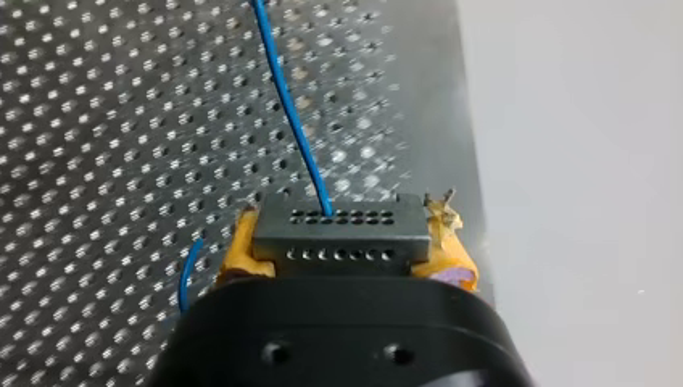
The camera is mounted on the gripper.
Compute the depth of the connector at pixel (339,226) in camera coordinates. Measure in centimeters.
11.9 cm.
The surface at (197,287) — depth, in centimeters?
32.9 cm.
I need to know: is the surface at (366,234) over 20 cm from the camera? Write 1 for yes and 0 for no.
0
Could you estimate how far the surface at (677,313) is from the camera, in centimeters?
32.5 cm.
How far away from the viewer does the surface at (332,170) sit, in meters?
0.329 m.
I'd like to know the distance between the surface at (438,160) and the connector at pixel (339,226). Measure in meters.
0.221 m.
